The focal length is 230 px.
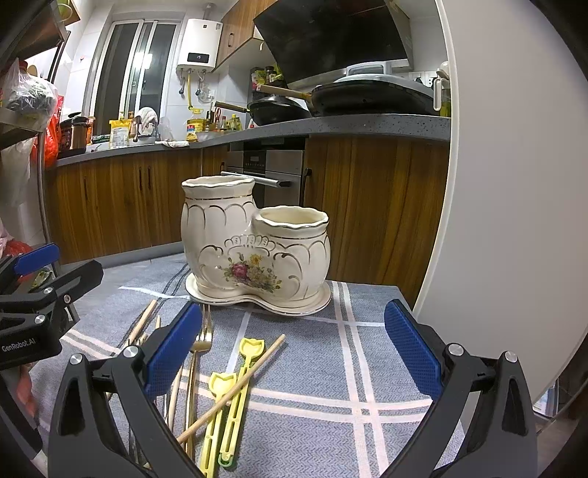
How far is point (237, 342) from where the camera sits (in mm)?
215

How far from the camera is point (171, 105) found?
60.32 inches

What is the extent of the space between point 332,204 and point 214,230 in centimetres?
39.7

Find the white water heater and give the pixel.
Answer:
(199, 46)

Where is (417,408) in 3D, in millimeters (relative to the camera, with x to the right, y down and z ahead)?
(110, 146, 133)

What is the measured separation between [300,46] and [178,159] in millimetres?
1057

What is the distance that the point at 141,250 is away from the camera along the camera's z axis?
1328 mm

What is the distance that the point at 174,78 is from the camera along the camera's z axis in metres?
1.447

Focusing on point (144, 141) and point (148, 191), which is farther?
point (144, 141)

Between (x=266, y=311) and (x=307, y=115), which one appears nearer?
(x=266, y=311)

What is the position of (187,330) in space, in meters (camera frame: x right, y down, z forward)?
(-0.048, 0.041, 0.091)

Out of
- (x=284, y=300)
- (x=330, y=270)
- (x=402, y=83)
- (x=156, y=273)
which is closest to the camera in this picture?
(x=284, y=300)

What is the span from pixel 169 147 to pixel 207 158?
270mm

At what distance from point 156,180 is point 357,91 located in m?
1.341

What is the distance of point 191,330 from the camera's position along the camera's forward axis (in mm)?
95

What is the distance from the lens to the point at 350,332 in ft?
0.783

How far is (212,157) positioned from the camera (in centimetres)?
122.5

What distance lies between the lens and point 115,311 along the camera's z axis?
218 mm
